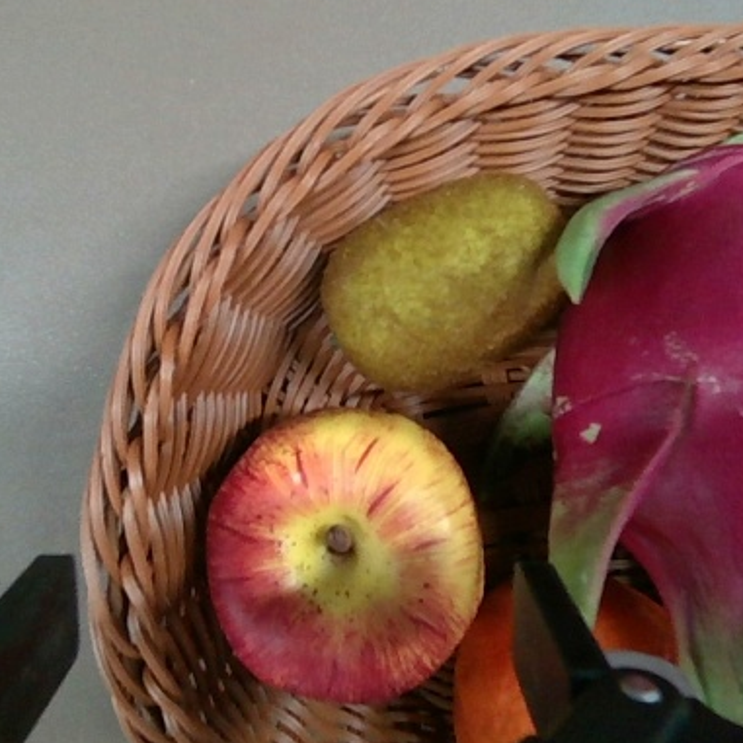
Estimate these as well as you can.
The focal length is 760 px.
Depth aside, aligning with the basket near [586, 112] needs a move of 73 millimeters to the right and 113 millimeters up.
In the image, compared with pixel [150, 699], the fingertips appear higher.
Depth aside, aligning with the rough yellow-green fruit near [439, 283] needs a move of 33 millimeters to the right and 69 millimeters up.
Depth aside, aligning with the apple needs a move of 10 millimeters to the right and 12 millimeters up.
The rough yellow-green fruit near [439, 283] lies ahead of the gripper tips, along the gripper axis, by 22 millimeters.
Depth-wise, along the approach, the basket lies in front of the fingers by 40 millimeters.
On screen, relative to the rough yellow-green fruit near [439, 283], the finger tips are lower.
